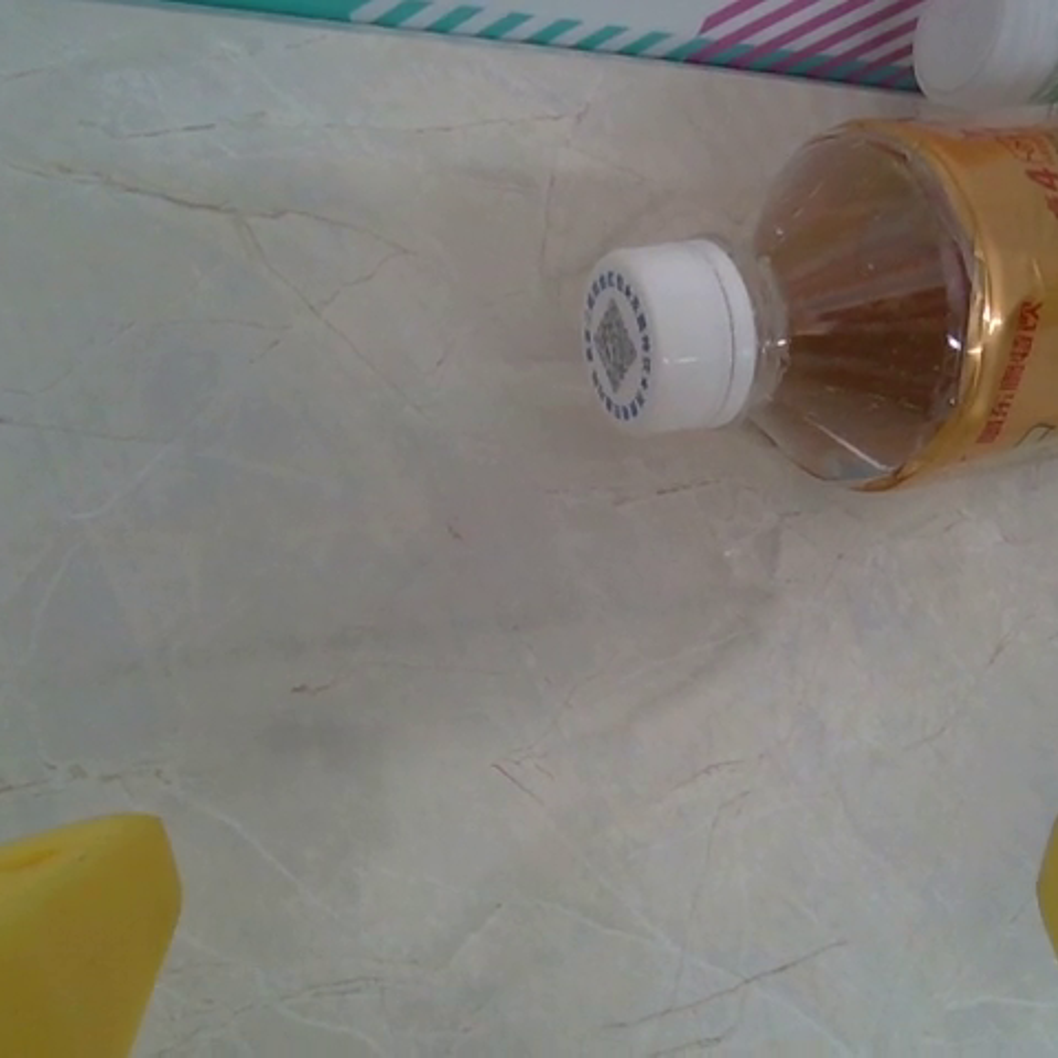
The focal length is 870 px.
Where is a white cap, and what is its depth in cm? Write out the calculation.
Location: (668, 309)
Opposite edges: (659, 246), (679, 428)
Apparent size = √((679 - 659)² + (428 - 246)²) = 183 px
True size ≈ 2.8 cm
Distance from the camera = focal length × true size / apparent size = 870 × 2.8 / 183 = 13.3 cm
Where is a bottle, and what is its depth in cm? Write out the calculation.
Location: (948, 296)
Opposite edges: (942, 124), (968, 456)
Apparent size = √((968 - 942)² + (456 - 124)²) = 333 px
True size ≈ 5.3 cm
Distance from the camera = focal length × true size / apparent size = 870 × 5.3 / 333 = 13.8 cm
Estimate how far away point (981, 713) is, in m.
0.182
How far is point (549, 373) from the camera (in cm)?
17.2
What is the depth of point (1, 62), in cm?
15.3
